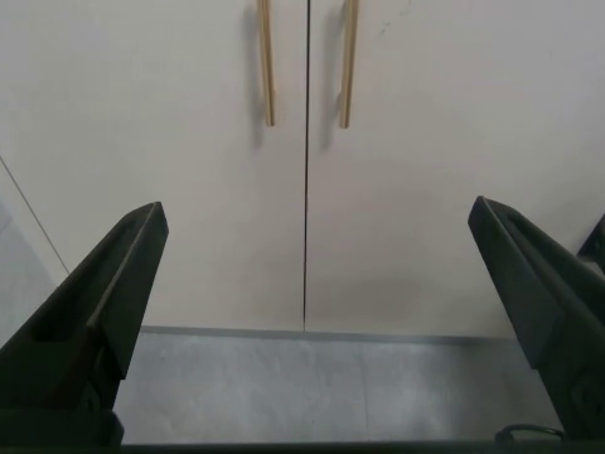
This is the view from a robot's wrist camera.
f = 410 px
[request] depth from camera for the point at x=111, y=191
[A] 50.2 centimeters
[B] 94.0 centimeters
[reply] [A]
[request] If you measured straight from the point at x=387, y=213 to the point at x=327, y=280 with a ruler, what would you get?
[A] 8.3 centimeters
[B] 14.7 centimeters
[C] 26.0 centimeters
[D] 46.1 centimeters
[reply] [B]
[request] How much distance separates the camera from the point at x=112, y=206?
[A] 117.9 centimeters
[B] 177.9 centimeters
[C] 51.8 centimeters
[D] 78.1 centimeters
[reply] [C]
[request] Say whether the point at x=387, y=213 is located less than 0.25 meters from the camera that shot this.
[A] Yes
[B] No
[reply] [B]
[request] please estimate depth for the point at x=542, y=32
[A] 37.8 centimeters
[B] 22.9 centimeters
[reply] [A]
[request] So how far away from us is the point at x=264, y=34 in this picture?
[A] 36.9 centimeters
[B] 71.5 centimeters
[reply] [A]
